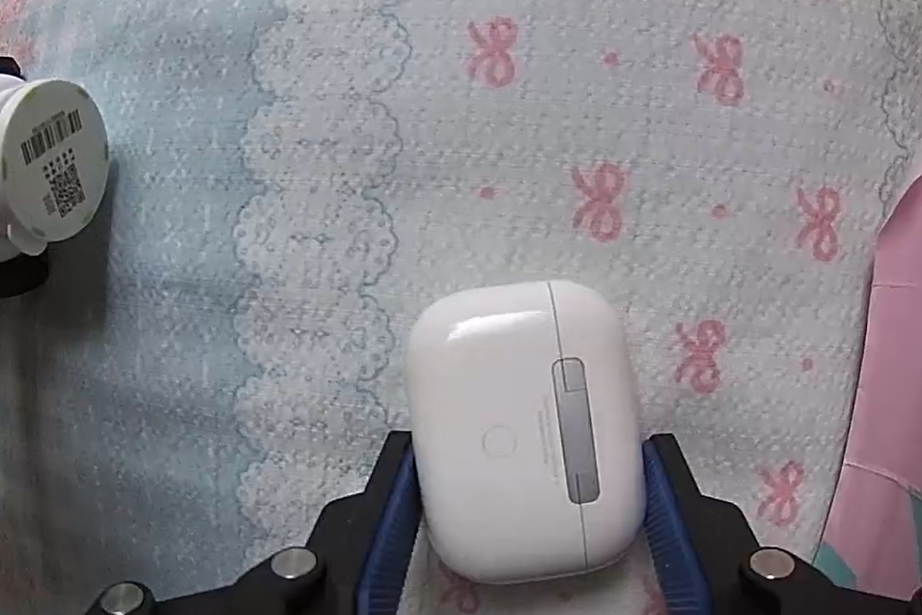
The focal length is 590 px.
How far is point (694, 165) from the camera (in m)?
0.12
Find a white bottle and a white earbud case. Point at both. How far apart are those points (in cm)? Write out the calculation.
White bottle: pixel (30, 135), depth ≈ 9.1 cm
White earbud case: pixel (523, 401), depth ≈ 10.4 cm
Gap across the image ≈ 12.0 cm
Depth gap = 10.4 - 9.1 = 1.3 cm
Straight-line distance = √(gap across the image² + depth gap²) = √(12.0² + 1.3²) = 12.1 cm
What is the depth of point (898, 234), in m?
0.11
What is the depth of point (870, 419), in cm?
11.0
